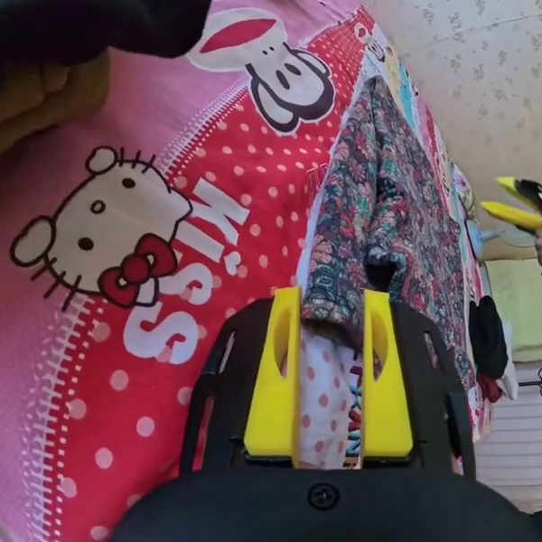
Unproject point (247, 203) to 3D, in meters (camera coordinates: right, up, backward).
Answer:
(-0.016, 0.044, -0.168)

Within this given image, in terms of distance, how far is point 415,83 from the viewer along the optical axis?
1.02 metres

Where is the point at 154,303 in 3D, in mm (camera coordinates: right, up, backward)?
(-53, -13, -111)

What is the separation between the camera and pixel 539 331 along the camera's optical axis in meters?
1.25

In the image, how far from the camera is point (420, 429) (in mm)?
53

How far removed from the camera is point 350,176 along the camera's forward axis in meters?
0.24

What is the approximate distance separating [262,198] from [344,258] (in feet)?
0.25

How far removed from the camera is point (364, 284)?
203 millimetres

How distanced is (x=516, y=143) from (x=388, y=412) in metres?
1.90

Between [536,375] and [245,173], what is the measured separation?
8.734ft

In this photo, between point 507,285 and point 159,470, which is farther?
point 507,285

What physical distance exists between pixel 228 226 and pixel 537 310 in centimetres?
254.1

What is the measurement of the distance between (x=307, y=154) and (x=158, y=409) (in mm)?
229

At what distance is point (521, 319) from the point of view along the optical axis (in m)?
1.41

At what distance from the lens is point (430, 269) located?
13.06 inches

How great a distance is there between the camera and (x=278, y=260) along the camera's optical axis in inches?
6.77

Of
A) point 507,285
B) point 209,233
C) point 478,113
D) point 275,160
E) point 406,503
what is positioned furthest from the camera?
point 507,285

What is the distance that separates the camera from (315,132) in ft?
0.83

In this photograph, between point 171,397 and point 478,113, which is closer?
point 171,397

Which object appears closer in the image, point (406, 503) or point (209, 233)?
point (406, 503)

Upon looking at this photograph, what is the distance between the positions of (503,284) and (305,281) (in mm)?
2495

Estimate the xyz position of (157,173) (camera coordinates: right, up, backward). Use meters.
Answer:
(-0.065, 0.054, -0.134)

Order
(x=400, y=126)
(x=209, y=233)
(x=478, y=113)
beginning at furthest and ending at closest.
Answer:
(x=478, y=113) > (x=400, y=126) > (x=209, y=233)
